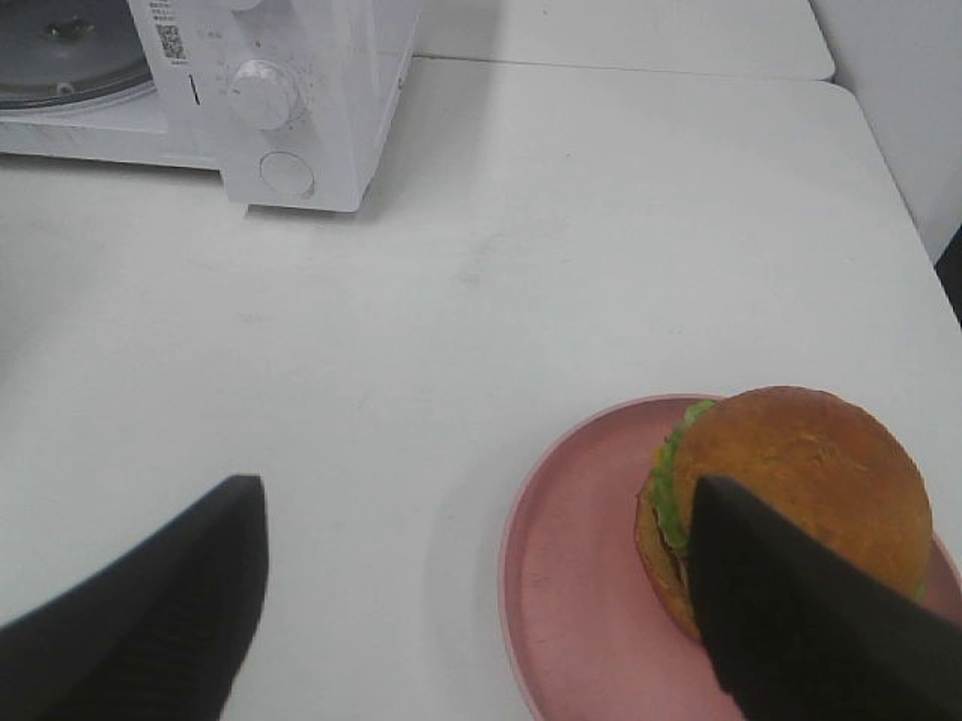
Query: How far would the fingers have to move in a straight line to touch the microwave seen at x=272, y=93? [m]
Result: 0.381
Query: How far would the fingers have to move in a straight line to touch the round button seen at x=286, y=173? [m]
Result: 0.427
Query: How far would the fingers have to move in a straight line to touch the pink plate seen at x=595, y=649? [m]
Result: 0.241
Query: How far would the fingers have to move in a straight line to touch the burger seen at x=800, y=446? [m]
Result: 0.173
